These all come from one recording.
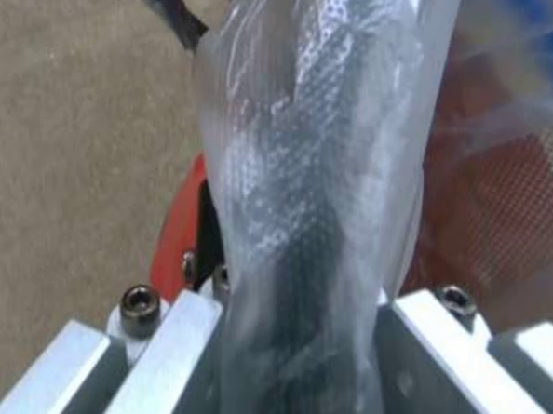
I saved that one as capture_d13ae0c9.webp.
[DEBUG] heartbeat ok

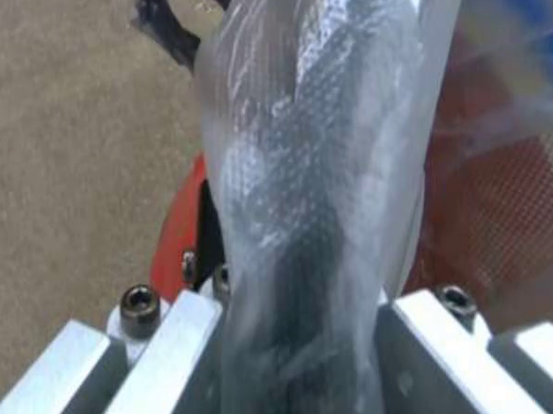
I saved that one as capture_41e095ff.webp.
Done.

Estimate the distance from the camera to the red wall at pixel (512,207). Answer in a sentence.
The camera sees the red wall at pixel (512,207) at a depth of 22.2 centimeters.
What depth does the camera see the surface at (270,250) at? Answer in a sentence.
The camera sees the surface at (270,250) at a depth of 9.4 centimeters.
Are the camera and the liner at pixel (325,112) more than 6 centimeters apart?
Yep
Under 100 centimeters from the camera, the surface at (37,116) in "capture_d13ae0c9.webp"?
Yep
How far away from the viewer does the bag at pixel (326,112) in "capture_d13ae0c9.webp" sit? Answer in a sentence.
From the lens, the bag at pixel (326,112) in "capture_d13ae0c9.webp" is about 9.3 centimeters away.
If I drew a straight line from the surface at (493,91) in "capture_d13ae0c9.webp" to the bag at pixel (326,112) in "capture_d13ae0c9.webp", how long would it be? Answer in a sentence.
Going straight from the surface at (493,91) in "capture_d13ae0c9.webp" to the bag at pixel (326,112) in "capture_d13ae0c9.webp" covers 12.4 centimeters.
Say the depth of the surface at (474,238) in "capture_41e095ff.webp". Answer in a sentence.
The camera sees the surface at (474,238) in "capture_41e095ff.webp" at a depth of 23.4 centimeters.
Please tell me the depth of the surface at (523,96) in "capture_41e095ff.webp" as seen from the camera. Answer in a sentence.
Relative to the camera, the surface at (523,96) in "capture_41e095ff.webp" sits at a depth of 18.6 centimeters.
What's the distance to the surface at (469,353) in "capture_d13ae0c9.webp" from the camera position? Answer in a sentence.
The distance between the lens and the surface at (469,353) in "capture_d13ae0c9.webp" is 8.1 centimeters.
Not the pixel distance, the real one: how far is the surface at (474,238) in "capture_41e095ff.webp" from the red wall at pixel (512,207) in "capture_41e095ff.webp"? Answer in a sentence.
The distance separating the surface at (474,238) in "capture_41e095ff.webp" and the red wall at pixel (512,207) in "capture_41e095ff.webp" is roughly 2.0 centimeters.
